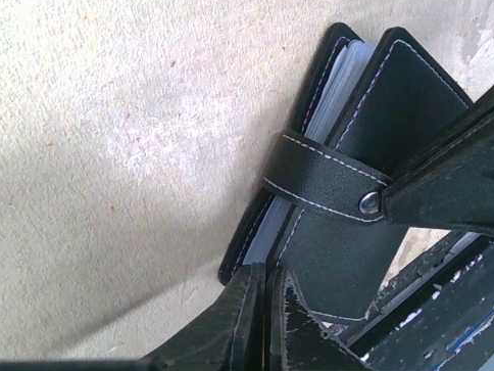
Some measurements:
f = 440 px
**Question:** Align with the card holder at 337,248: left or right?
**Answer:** right

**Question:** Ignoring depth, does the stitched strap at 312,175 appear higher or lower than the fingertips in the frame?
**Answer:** higher

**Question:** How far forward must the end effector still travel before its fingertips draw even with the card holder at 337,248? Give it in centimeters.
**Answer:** 1.7 cm

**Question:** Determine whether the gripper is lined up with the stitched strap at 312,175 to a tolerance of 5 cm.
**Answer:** yes

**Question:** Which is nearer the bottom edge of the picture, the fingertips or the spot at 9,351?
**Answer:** the spot at 9,351

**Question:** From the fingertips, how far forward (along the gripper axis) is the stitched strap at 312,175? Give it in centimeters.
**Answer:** 2.2 cm

